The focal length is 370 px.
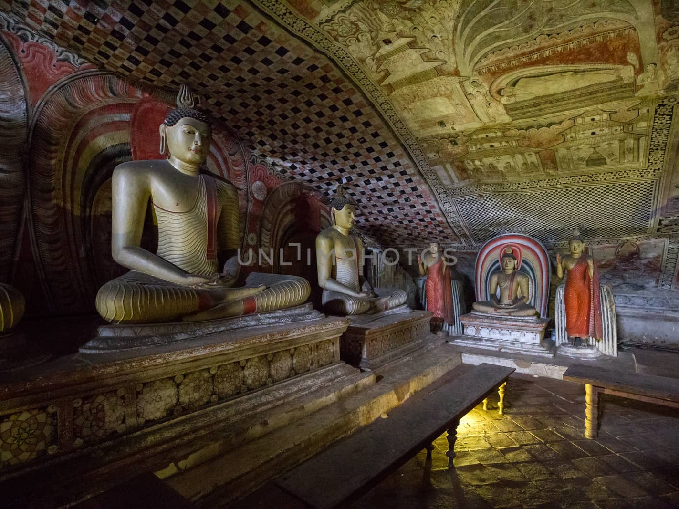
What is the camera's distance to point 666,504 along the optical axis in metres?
2.06

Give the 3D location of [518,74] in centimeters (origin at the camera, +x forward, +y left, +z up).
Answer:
(333, -162, 163)

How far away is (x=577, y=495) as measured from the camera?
7.08ft

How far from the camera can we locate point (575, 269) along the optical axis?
4.61m

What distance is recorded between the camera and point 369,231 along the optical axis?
20.3 ft

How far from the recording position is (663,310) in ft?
16.7

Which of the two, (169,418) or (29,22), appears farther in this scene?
(29,22)

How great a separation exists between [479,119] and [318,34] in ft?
6.09

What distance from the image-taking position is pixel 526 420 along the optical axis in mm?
3191

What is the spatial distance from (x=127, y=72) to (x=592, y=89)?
4.12 m

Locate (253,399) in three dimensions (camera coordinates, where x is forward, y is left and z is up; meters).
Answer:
(2.17, 0.50, -0.85)

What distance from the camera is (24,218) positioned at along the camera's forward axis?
2.73 metres

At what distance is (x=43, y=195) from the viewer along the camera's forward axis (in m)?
2.82

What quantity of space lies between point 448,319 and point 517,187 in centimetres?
226

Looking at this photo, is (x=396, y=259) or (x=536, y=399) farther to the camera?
(x=396, y=259)

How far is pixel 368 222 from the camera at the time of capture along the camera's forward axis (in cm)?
591

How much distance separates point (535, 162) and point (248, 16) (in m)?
3.33

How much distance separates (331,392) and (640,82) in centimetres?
364

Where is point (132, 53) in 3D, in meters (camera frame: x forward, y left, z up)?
(3.03, 1.67, 1.62)

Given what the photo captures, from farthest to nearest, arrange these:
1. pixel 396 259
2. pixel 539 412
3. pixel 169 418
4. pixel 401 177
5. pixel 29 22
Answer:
pixel 396 259
pixel 401 177
pixel 539 412
pixel 29 22
pixel 169 418

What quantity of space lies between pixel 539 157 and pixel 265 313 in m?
3.50

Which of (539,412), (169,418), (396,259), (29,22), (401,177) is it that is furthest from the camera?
(396,259)

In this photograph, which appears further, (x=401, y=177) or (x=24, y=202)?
(x=401, y=177)
